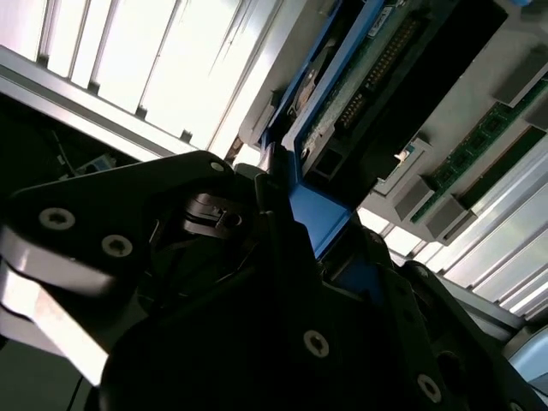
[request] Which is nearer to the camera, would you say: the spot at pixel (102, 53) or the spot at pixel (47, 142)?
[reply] spot at pixel (102, 53)
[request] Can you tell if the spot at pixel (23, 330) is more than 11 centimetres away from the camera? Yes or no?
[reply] No.
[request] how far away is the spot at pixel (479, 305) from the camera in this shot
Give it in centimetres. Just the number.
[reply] 36.1
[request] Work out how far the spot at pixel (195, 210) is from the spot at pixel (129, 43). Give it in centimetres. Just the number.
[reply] 20.1
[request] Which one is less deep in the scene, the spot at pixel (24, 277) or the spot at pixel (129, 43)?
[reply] spot at pixel (24, 277)
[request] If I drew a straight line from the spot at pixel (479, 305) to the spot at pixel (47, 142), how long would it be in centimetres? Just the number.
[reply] 132.2
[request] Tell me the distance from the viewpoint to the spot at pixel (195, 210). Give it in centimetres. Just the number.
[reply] 10.6
